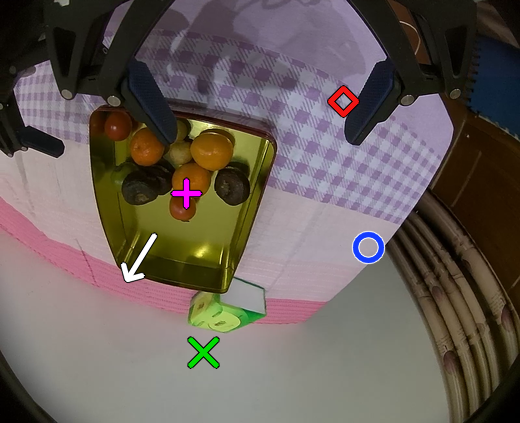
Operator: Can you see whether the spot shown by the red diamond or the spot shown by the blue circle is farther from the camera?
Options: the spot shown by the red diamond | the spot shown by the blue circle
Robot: the spot shown by the blue circle
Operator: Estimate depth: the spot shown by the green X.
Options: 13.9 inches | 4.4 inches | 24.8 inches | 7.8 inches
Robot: 13.9 inches
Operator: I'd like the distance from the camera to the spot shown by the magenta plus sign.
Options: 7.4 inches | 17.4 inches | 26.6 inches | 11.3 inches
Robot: 7.4 inches
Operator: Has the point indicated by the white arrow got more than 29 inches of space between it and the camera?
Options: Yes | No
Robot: No
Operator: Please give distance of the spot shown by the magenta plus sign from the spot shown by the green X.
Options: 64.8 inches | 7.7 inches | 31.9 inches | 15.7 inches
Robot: 15.7 inches
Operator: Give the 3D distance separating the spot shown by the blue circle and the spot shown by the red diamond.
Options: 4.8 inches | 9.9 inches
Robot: 9.9 inches
